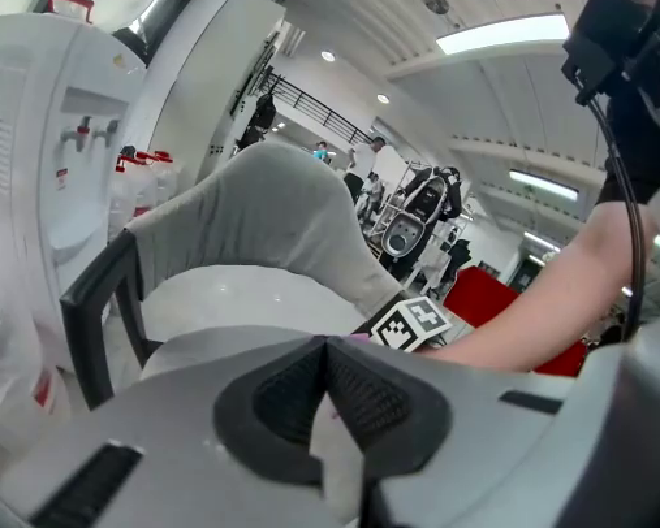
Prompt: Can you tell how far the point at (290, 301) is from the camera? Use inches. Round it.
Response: Roughly 51 in from the viewpoint.

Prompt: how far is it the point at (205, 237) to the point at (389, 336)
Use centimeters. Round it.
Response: I'd say 34 cm.

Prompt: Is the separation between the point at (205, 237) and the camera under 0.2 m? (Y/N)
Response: N

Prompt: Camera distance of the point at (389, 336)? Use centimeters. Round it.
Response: Estimated at 28 cm.

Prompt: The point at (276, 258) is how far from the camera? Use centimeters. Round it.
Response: About 45 cm from the camera.

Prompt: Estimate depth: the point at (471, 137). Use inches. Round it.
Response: Its depth is about 104 in.

